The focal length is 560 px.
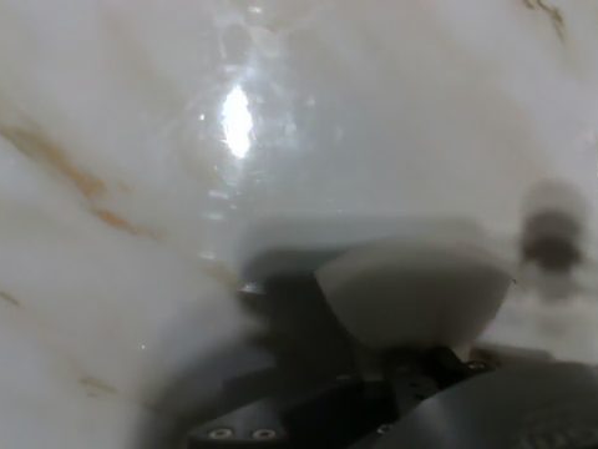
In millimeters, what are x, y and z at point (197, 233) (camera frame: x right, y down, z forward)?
(-39, 4, 218)

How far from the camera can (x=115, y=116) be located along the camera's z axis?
21.3 cm

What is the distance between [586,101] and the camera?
0.742 ft

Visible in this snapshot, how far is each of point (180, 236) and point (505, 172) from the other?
0.132 m

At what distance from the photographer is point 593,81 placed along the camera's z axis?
22.6 centimetres

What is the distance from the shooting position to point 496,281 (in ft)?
0.743

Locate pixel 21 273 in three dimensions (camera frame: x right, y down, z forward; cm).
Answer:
(-10.2, 1.8, 21.4)

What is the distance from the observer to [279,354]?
224 mm

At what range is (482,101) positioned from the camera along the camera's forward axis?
0.223 metres

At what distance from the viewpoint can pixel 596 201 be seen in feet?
0.753

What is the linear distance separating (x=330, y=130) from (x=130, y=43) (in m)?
0.081

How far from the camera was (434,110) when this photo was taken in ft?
0.727

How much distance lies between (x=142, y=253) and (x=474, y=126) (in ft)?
0.456

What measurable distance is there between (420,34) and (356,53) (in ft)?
0.086

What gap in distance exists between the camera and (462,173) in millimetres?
224

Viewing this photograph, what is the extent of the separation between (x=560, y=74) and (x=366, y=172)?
0.088 metres

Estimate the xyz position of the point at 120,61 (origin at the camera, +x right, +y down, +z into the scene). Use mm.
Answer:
(-66, -60, 212)

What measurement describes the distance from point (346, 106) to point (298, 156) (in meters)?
0.027
